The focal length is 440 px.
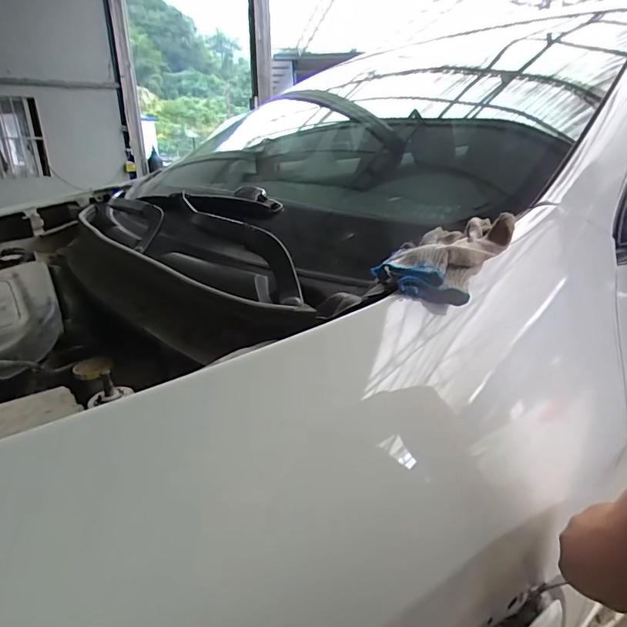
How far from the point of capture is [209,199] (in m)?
0.905

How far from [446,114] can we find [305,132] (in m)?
0.592

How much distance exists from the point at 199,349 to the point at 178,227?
15.37 inches

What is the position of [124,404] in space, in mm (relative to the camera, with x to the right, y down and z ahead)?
(-143, 69, 331)

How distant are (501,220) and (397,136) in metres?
1.674

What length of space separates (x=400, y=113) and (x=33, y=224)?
1.492m

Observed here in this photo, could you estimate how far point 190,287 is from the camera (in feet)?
2.055

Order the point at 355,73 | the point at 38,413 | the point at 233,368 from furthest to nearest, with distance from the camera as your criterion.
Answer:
the point at 355,73
the point at 38,413
the point at 233,368

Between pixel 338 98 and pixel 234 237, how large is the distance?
1428mm

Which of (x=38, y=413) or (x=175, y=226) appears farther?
(x=175, y=226)

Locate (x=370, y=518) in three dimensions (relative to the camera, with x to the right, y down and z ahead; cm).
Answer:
(6.2, 22.4, 47.6)

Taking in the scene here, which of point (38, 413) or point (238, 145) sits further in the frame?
point (238, 145)

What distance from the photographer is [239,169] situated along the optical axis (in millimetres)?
2248

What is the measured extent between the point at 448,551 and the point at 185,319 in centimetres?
45.0

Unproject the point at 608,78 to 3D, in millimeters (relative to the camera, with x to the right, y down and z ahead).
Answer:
(933, -743, 1381)

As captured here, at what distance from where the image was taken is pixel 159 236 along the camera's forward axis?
905mm

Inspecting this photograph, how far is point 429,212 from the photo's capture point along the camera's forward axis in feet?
2.056

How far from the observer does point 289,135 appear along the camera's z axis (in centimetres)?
196.6

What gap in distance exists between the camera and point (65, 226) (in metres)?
1.462

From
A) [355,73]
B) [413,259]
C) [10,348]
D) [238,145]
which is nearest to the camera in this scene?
[413,259]

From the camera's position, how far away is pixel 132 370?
2.360 ft

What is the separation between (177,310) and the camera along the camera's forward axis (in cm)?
63.5
